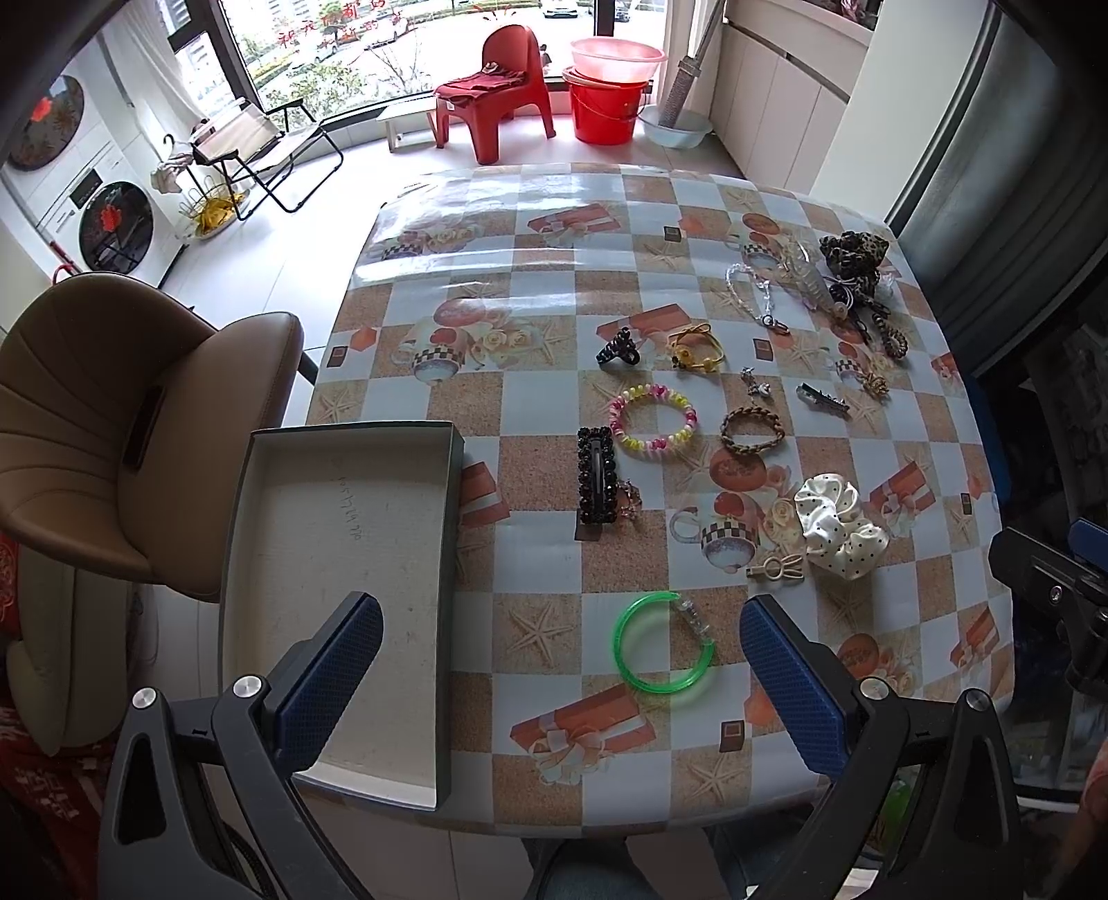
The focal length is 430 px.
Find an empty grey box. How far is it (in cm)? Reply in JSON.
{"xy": [444, 624], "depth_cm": 27.1}
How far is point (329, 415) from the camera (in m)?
0.358
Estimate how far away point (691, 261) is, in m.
0.411
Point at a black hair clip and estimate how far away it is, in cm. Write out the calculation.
Pixel: (596, 475)
Endpoints: (595, 428), (600, 523)
Apparent size = √((600 − 595)² + (523 − 428)²) = 95 px
Physical size ≈ 7.7 cm
Depth = focal length × physical size ÷ apparent size = 430 × 7.7 ÷ 95 = 34.9 cm
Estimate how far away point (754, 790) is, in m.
0.238
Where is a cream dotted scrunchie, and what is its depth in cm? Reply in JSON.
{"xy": [838, 528], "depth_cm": 27.1}
